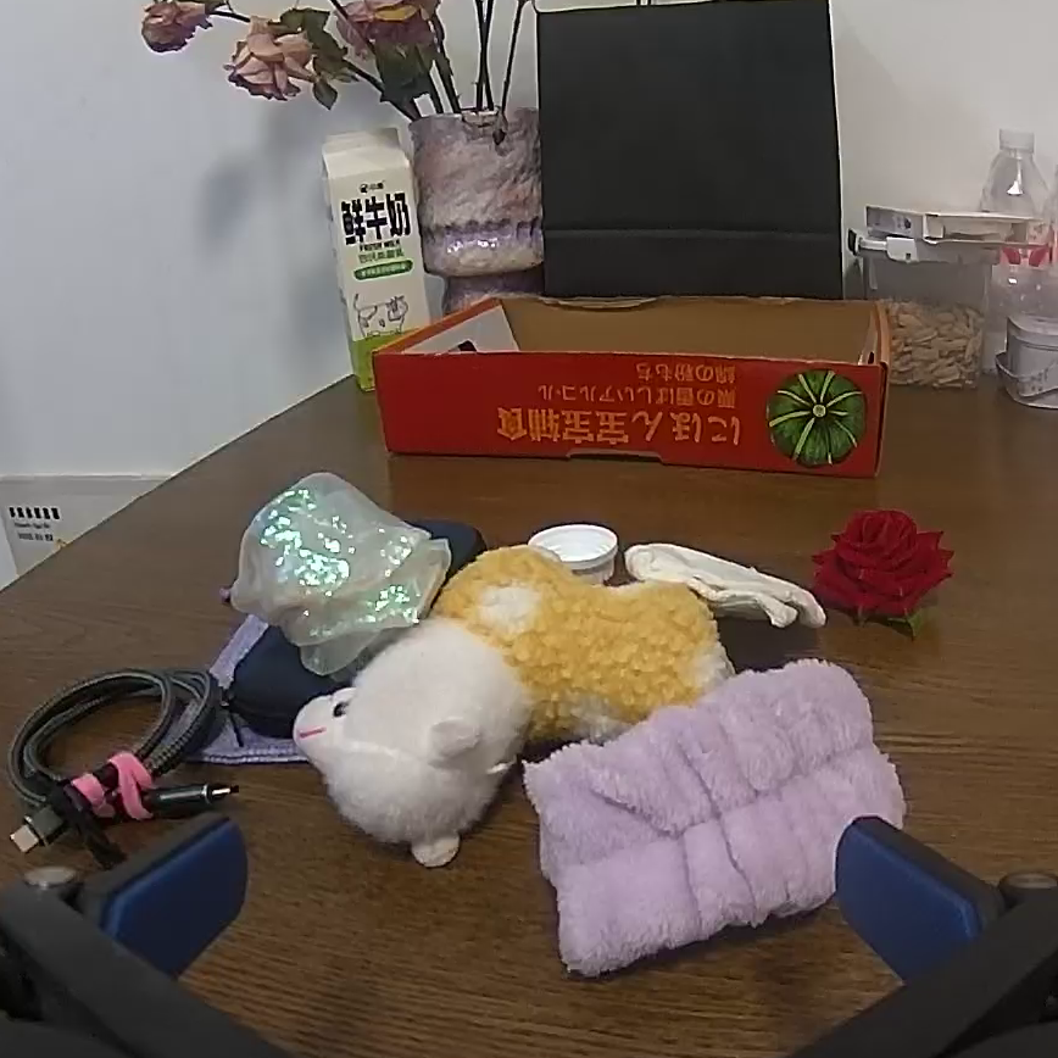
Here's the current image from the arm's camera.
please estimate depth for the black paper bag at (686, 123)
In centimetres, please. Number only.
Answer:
63.6
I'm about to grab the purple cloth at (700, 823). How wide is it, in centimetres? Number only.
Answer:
5.5
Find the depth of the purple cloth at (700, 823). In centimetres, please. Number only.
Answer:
20.8
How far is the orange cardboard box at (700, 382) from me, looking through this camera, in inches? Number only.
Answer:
19.7
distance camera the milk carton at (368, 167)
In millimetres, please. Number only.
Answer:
687
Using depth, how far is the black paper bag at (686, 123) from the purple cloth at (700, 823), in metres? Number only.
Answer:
0.613
